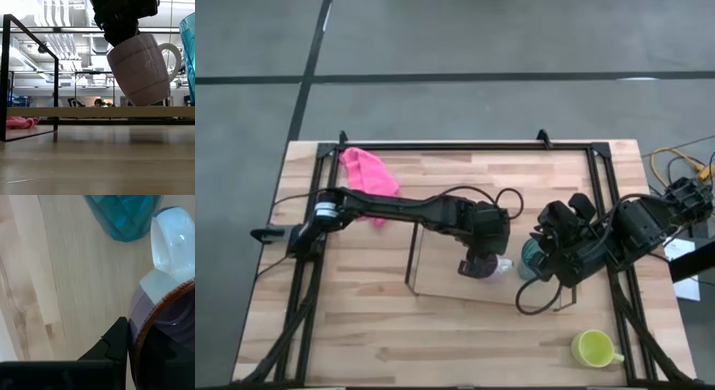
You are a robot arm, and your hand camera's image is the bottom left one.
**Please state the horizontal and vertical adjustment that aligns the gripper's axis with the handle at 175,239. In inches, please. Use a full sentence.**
The lateral and vertical move bringing the gripper in line with the handle at 175,239 is 0.8 inches to the right and 2.0 inches up.

